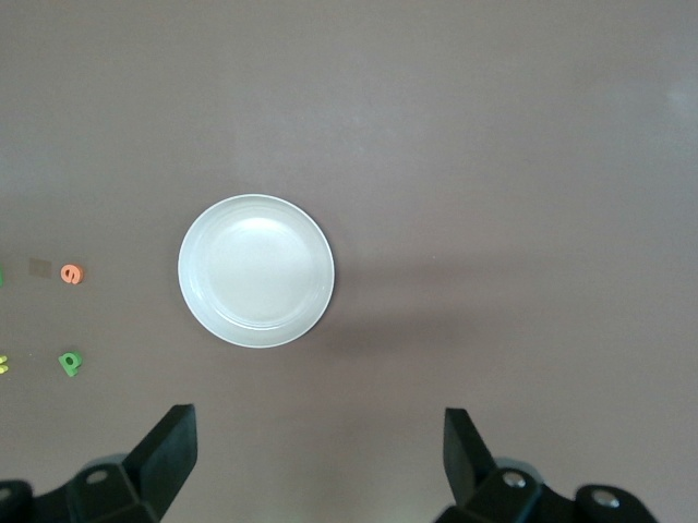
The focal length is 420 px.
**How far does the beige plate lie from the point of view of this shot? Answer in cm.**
55.5 centimeters

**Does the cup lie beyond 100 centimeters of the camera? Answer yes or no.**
not in view

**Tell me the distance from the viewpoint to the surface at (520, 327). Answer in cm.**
56.5 centimeters

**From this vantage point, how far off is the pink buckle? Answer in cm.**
can't see any pink buckle

